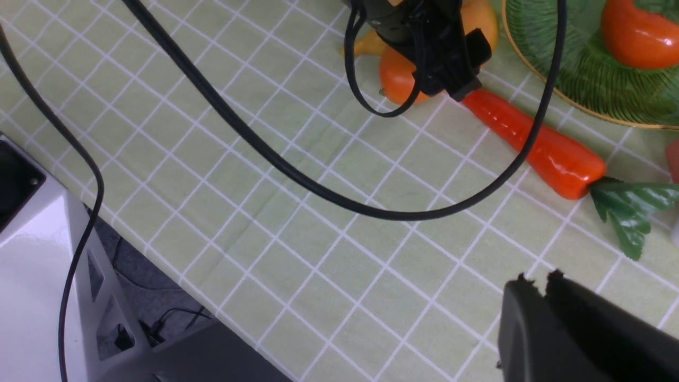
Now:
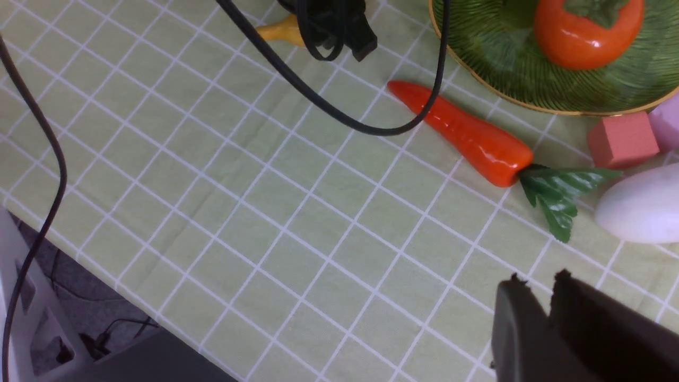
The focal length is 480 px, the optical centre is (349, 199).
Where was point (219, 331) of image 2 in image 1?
[277, 330]
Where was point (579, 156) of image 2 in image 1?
[656, 171]
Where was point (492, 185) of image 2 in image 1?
[560, 198]
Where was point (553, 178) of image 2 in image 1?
[626, 193]
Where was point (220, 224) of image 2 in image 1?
[281, 225]
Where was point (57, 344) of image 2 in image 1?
[116, 329]
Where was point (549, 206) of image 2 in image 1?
[620, 221]
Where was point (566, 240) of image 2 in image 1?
[637, 257]
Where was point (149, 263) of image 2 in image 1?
[212, 260]
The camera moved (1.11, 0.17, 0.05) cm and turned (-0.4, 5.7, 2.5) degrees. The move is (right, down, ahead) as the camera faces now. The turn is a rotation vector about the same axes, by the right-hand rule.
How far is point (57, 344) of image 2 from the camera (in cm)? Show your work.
Same point in image 1: (116, 329)
Lens distortion: small
With the camera's turn undone = (116, 329) rotated by (0.4, -5.7, -2.5) degrees = (61, 344)
Shift in x = 61 − 57 = 4 px, too small to triangulate
Depth by eye ≈ 60.0 cm
